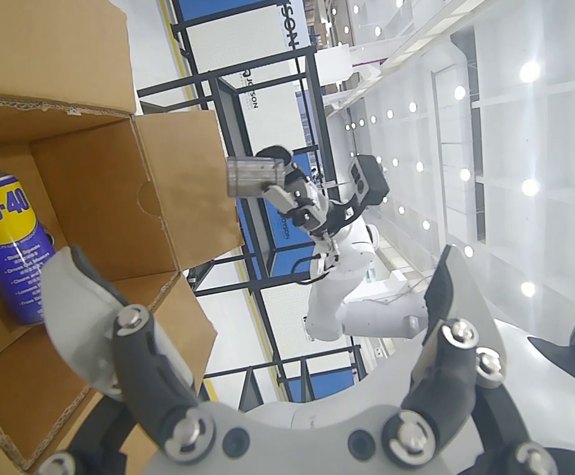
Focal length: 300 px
From where this photo was taken, how far away is pixel <553, 7>?
A) 6.7 feet
B) 11.8 feet
=> B
How far is pixel <458, 75> from me, looking through this camera?
A) 17.1 feet
B) 8.2 feet
=> A
Guess how far pixel <383, 95> is from the lens.
A) 33.8 feet
B) 23.0 feet
=> B
Could you check which is nearer to the camera, pixel <283, 379> or pixel <489, 88>?
A) pixel <489, 88>
B) pixel <283, 379>
=> B
How far away from the viewer does pixel <149, 64> sit?
A) 15.0 feet
B) 7.1 feet
=> B
What is the distance between pixel <458, 75> and pixel <489, 88>, measured point to point?
A) 1.0 feet
B) 2.2 feet
C) 1.4 feet
D) 3.3 feet
=> B
distance from camera to pixel <547, 316>?
A) 14.9 feet
B) 31.9 feet
=> A
